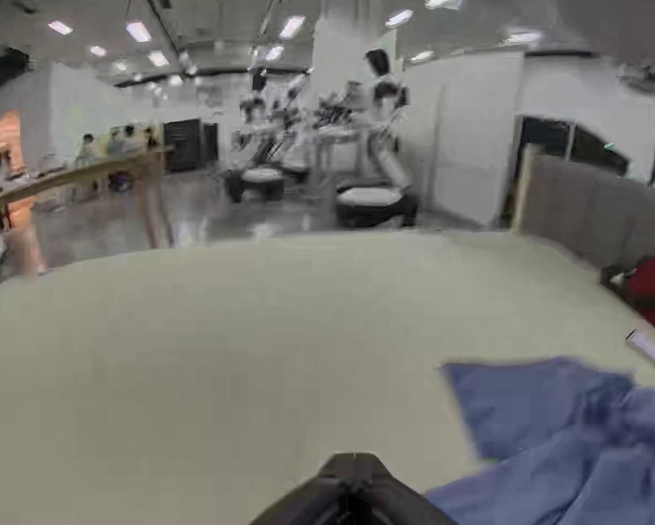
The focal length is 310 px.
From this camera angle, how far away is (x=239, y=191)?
3492 mm

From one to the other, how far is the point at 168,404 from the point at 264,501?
7.05 inches

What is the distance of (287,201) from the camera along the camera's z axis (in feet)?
12.34

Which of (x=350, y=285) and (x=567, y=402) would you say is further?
(x=350, y=285)

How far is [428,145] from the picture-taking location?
3.47 meters

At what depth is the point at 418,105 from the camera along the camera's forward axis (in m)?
3.54

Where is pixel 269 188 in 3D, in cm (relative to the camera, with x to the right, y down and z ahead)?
(-66.7, -85.4, 352.5)

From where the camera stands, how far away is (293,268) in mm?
709

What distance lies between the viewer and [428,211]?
3425 mm

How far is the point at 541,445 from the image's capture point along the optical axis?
0.24 m

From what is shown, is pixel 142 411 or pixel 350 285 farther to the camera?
pixel 350 285

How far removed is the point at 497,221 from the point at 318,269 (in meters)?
2.53

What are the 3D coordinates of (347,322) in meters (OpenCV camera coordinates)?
(0.032, 0.096, 0.491)

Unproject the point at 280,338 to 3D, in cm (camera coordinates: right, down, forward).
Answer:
(-7.0, 11.1, 45.1)

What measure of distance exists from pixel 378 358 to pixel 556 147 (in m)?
4.39

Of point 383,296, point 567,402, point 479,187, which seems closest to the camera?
point 567,402

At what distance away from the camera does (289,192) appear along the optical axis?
12.066 feet

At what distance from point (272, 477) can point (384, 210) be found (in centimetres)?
230.1

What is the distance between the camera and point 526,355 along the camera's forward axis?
0.40 m

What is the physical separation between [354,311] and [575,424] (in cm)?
38.0

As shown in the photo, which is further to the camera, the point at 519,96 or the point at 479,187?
the point at 479,187

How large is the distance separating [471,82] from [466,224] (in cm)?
149.0

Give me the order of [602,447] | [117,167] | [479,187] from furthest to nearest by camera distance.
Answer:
[479,187], [117,167], [602,447]
